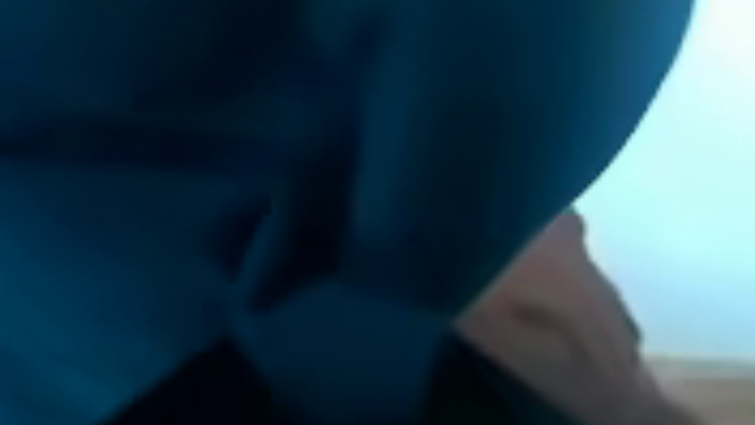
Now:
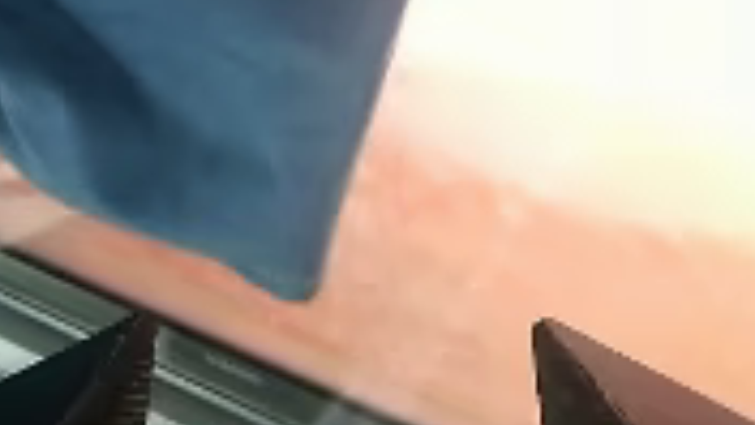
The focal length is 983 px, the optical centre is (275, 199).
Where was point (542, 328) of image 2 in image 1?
on the gripper
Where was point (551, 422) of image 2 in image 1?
on the gripper
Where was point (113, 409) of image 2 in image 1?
on the gripper
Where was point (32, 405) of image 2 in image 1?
on the gripper
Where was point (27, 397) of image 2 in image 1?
on the gripper
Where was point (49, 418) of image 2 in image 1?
on the gripper
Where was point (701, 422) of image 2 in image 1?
on the gripper
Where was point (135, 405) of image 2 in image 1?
on the gripper
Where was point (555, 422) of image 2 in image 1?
on the gripper
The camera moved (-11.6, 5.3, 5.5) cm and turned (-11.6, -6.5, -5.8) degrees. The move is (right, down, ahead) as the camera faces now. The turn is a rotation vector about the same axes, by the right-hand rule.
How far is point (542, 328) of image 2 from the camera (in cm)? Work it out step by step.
Same point in image 1: it moves with the camera, so can't triangulate
Estimated depth ≈ 16.2 cm
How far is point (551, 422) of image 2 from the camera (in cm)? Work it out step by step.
Same point in image 1: it moves with the camera, so can't triangulate
Estimated depth ≈ 15.7 cm
